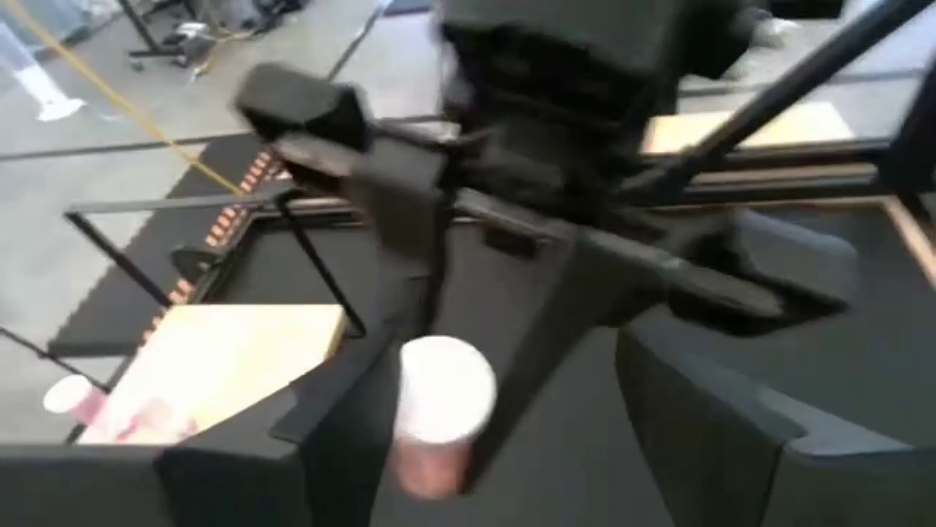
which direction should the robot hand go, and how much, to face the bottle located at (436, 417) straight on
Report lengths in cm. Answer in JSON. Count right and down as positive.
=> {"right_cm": -1.7, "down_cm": 0.8}
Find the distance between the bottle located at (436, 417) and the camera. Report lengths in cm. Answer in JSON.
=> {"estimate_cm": 9.9}
